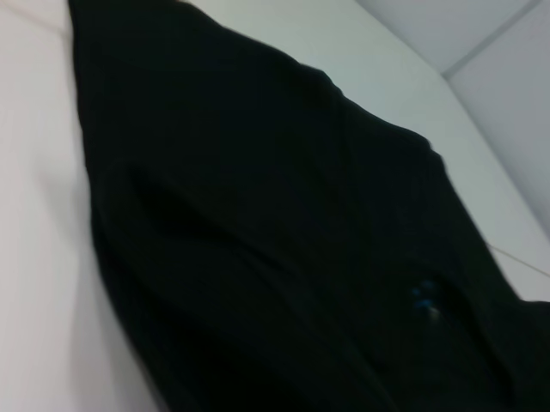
1. What's the spatial distance between the spot at pixel (462, 57) and the spot at pixel (33, 146) in cm? Just the number.
105.3
2. How far from the camera would you say the spot at pixel (462, 57) is in cm? Just the number.
110.6
3. Please tell me the depth of the spot at pixel (515, 27) as seen from the camera. (in cm) Just the number.
103.1
4. Given 10 cm, is the spot at pixel (55, 45) nearer the camera than that? Reply YES or NO.
NO
5. Does the spot at pixel (528, 134) or the spot at pixel (33, 146) sit farther from the camera?
spot at pixel (528, 134)
6. camera to the spot at pixel (492, 20) distance pls
(in cm) Just the number.
105.3
7. Under 9 cm from the camera, the spot at pixel (148, 332)? Reply YES or NO.
NO
